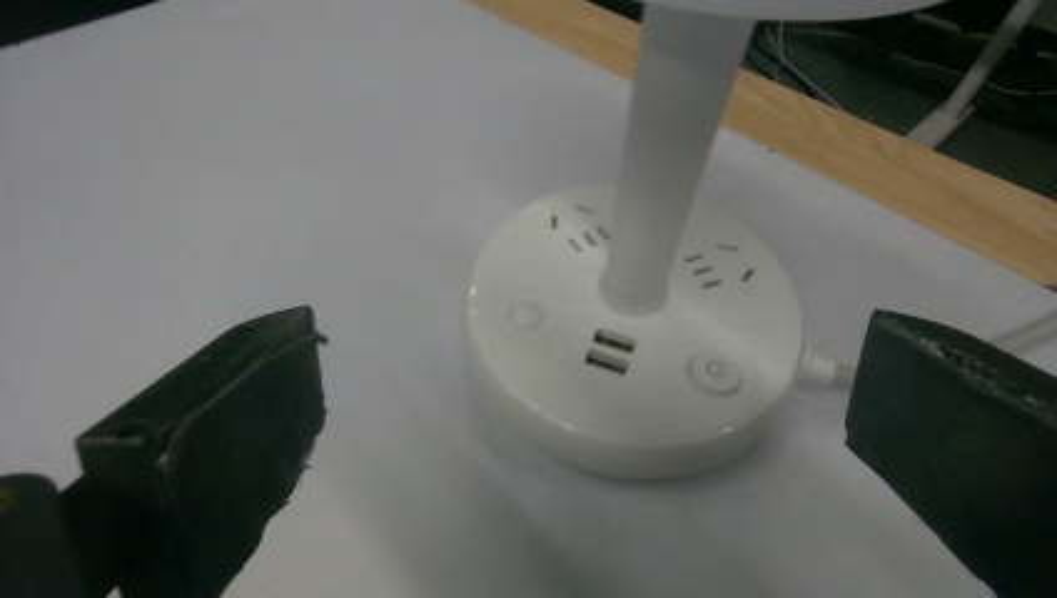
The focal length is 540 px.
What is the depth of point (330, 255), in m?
0.237
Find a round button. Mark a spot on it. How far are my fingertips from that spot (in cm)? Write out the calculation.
Where the fingertips would meet: pixel (570, 340), depth: about 11.2 cm
Round button: pixel (716, 374), depth: about 16.5 cm
Ahead = object depth - fingertip depth = 16.5 - 11.2 = 5.3 cm
Right of the fingertips: about 4.9 cm
Down from the fingertips: about 1.5 cm
Straight-line distance = sqrt(ahead^2 + right^2 + down^2) = sqrt(5.3^2 + 4.9^2 + 1.5^2) = 7.4 cm
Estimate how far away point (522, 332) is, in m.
0.177
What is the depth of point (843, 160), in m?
0.312
